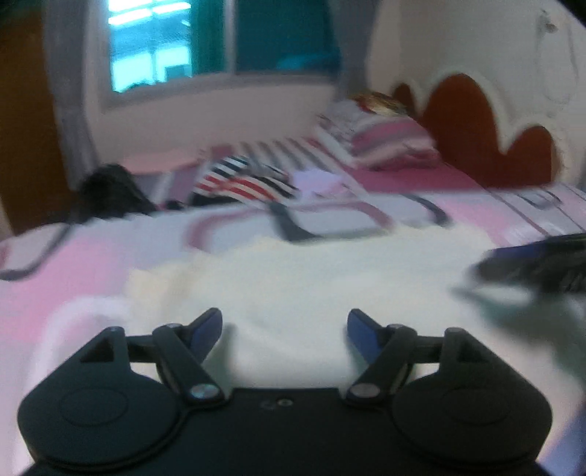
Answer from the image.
depth of the surface at (x=460, y=56)
Give it in centimeters. Roughly is fine. Leave out the unit.
Answer:
102
Who's closer to the camera, the cream-white garment seen at (x=311, y=278) or the red headboard seen at (x=473, y=125)?
Answer:
cream-white garment
Work out how far the surface at (x=381, y=226) is from the camera's viewpoint. Give it in centimeters. Roughly is fine. Leave out the unit.
Answer:
32
The surface at (x=241, y=115) or the surface at (x=155, y=275), farther from camera?
Answer:
surface at (x=241, y=115)
